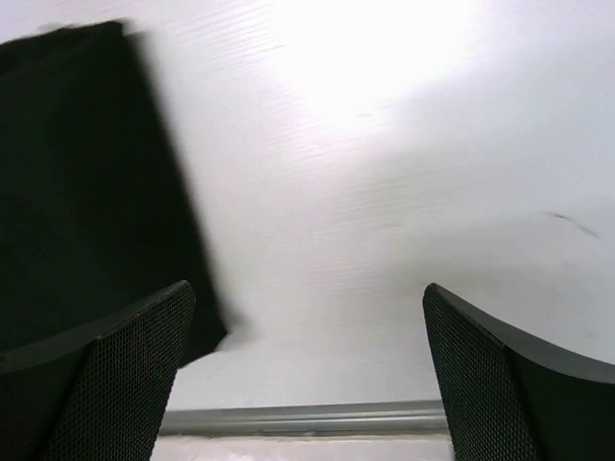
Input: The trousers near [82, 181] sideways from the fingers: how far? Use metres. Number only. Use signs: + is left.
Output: 0.199
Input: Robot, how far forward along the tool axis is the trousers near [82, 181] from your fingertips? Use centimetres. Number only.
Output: 17.0
